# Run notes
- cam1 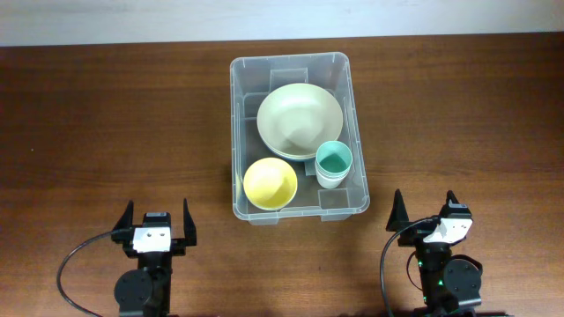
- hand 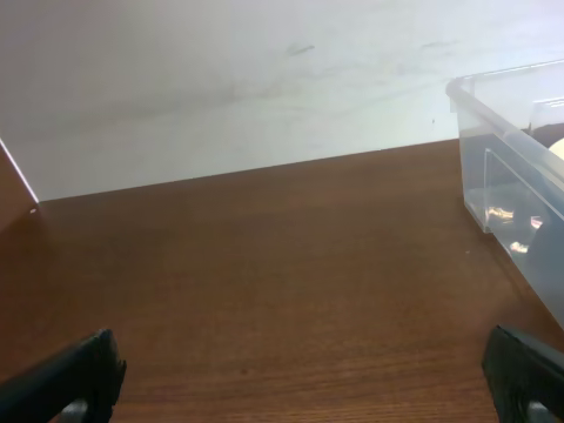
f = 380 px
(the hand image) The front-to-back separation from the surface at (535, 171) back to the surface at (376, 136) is 360 millimetres.
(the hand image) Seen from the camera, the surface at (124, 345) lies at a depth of 356 millimetres.
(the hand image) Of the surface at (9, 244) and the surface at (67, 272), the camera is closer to the surface at (67, 272).
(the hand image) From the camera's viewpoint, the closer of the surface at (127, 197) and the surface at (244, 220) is the surface at (244, 220).
